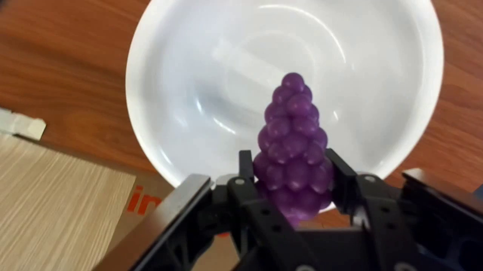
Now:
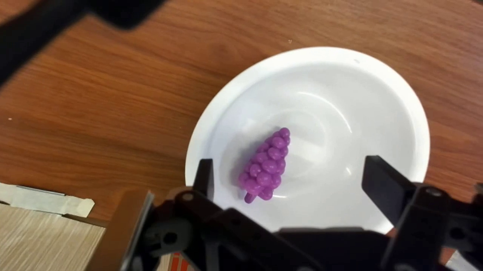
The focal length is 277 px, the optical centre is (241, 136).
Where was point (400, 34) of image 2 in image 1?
out of view
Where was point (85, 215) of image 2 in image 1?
[38, 137]
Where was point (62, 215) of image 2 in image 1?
[13, 134]
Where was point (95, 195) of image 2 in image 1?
[46, 115]
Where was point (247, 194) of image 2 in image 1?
hidden
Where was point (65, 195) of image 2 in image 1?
[12, 111]
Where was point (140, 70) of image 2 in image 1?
out of view
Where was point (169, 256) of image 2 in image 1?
[129, 189]
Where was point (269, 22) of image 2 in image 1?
out of view
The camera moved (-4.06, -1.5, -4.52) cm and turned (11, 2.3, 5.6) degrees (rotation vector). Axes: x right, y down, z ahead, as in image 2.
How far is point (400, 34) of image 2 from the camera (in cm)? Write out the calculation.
In image 1: out of view, so can't triangulate
Estimated depth ≈ 27.4 cm
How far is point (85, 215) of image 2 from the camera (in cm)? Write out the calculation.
In image 1: (38, 137)
Lens distortion: small
Corrected for the turn = (38, 137) rotated by (-11, -2.3, -5.6) degrees = (18, 214)
Parallax in x = 18 - 85 = -67 px
Pixels from centre = 18 - 241 = -223 px
Depth = (focal length × move right - pixels from centre × move ahead) / parallax = (277 × (-4.06) - (-223) × (-4.52)) / (-67) = (-1124.62 - 1007.96) / (-67) = -2132.58 / (-67) = 31.8 cm
